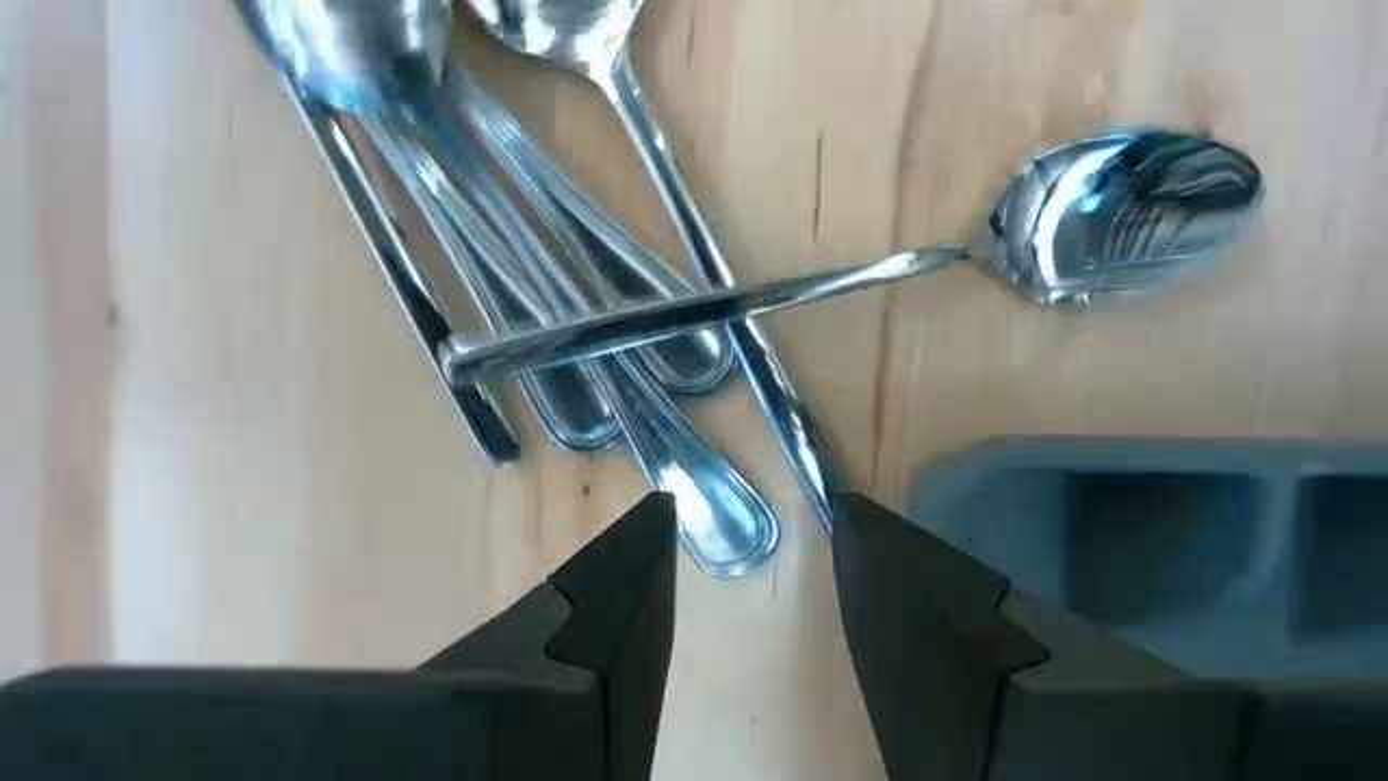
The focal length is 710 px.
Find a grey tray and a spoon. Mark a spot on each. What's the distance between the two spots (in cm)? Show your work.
Grey tray: pixel (1202, 541), depth ≈ 16.1 cm
Spoon: pixel (1124, 205), depth ≈ 14.3 cm
Difference across the image ≈ 7.9 cm
Depth difference = 16.1 - 14.3 = 1.8 cm
Distance = √(difference across the image² + depth difference²) = √(7.9² + 1.8²) = 8.1 cm
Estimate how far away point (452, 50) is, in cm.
14.5
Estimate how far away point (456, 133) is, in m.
0.145
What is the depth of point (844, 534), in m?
0.100
